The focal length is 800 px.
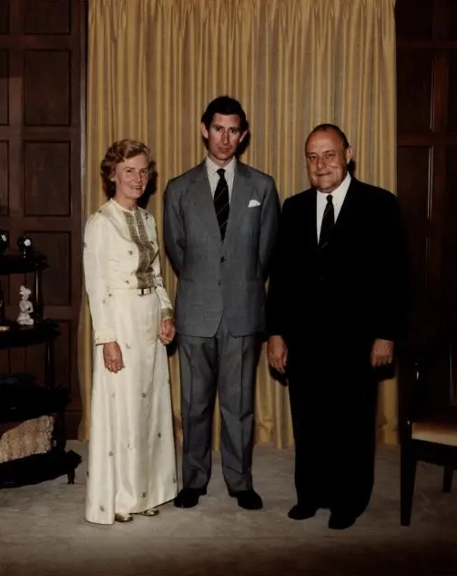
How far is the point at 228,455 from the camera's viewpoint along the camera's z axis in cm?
368

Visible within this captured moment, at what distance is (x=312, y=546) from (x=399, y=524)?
0.46 meters

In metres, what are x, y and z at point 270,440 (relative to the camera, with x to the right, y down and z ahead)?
(0.25, 0.89, 4.65)

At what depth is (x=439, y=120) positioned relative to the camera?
4.52 metres

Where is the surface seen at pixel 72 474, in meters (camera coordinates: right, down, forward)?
(-0.78, 0.93, 3.98)

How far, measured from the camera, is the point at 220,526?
134 inches

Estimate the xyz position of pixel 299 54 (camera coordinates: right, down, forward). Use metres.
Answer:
(0.39, -1.30, 4.44)

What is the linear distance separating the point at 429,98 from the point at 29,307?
2.51 meters

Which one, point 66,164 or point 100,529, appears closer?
point 100,529

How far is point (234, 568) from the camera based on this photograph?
2.98 meters

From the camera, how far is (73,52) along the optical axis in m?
4.48

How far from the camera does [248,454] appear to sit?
368 centimetres

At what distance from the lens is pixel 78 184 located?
4.56m

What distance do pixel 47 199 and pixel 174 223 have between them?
1.21m

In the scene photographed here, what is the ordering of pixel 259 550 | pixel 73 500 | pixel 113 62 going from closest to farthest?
1. pixel 259 550
2. pixel 73 500
3. pixel 113 62

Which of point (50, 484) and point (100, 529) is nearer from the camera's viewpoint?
point (100, 529)

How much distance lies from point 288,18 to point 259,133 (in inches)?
25.4

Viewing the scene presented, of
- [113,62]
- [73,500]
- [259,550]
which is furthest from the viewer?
[113,62]

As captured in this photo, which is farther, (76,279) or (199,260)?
(76,279)

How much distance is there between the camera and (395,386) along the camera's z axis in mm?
4586

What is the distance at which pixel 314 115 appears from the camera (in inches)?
175

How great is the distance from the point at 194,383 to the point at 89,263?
74cm

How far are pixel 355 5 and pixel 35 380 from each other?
274 centimetres
